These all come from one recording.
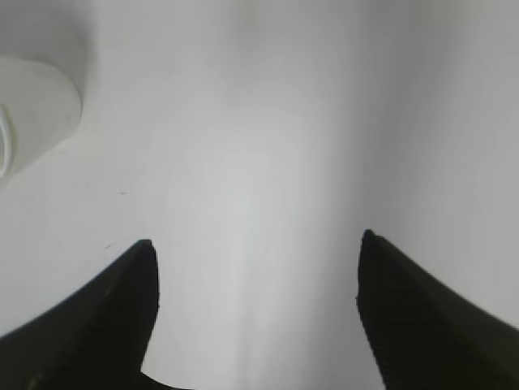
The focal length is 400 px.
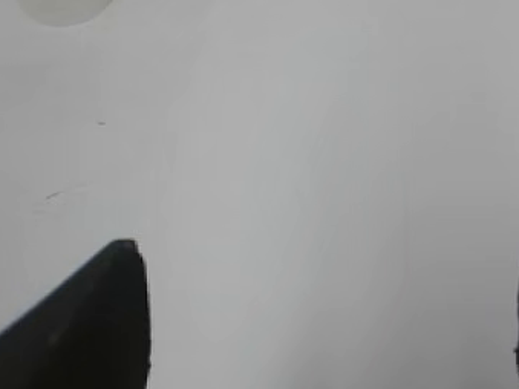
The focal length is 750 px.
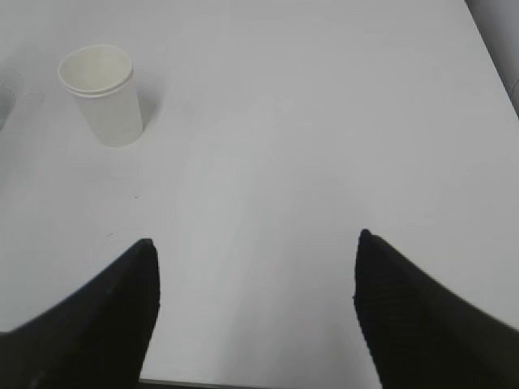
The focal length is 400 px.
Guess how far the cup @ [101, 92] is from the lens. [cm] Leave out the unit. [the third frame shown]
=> 38.0
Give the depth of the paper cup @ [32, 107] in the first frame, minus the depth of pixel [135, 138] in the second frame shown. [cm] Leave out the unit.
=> -20.7
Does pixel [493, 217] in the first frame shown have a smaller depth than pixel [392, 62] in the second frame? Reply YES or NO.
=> YES.
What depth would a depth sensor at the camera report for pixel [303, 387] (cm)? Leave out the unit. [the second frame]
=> 33.1
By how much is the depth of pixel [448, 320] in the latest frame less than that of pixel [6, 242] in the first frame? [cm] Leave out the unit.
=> 21.8
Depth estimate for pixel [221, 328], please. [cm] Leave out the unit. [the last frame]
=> 33.0
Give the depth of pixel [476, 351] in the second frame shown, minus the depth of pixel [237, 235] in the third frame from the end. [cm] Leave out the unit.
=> 5.2
